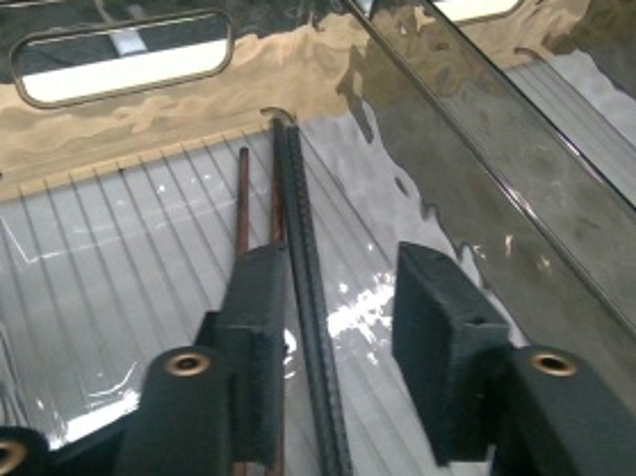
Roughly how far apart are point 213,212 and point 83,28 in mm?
84

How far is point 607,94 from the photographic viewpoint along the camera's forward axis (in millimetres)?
310

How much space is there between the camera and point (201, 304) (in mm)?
189

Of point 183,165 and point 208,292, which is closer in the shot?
point 208,292

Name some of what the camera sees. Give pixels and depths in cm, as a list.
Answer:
- dark ridged chopstick [306,276]: 20.4 cm

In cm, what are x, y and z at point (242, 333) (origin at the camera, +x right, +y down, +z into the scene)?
(-1.1, 1.4, 7.3)

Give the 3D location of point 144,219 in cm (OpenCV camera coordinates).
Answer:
(-7.3, -0.8, 20.4)

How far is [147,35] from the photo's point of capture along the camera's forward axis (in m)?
0.186

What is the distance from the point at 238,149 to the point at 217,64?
39 mm

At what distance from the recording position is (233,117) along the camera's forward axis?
0.234 meters

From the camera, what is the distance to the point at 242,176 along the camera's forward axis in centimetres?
22.4

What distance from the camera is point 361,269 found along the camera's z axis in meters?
0.212

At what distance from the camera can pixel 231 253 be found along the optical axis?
0.668 feet

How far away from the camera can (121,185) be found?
21.1cm

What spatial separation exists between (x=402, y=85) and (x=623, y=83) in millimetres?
199

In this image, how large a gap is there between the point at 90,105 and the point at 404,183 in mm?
130

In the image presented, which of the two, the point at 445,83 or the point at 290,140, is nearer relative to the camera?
the point at 445,83
